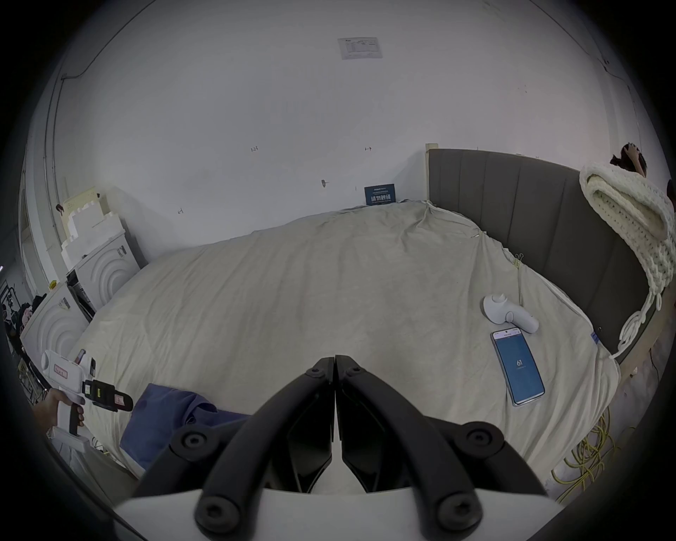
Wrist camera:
How far back from the lens is pixel column 460, row 298? Report lengths in cm.
Answer: 38.5 cm
what is distance of pixel column 215, row 329 to the camera
Report lengths in cm.
Answer: 43.5 cm
distance from camera to pixel column 235, row 335? Report lengths in cm.
Answer: 41.5 cm
From the viewpoint of this shot, is pixel column 309, row 359 under 20 cm away?
Answer: nope
Estimate the camera's range to pixel column 234, row 107. Report lengths in cm.
Answer: 76.3 cm
Pixel column 387, row 234 is less than 130 cm from camera, true?
Answer: yep
How much distance lies between pixel column 234, row 107 and pixel column 460, row 298, point to point? Report lengths in cm.
Answer: 133.8 cm
Depth to pixel column 168, row 325, please. Report lengths in cm.
Answer: 45.8 cm
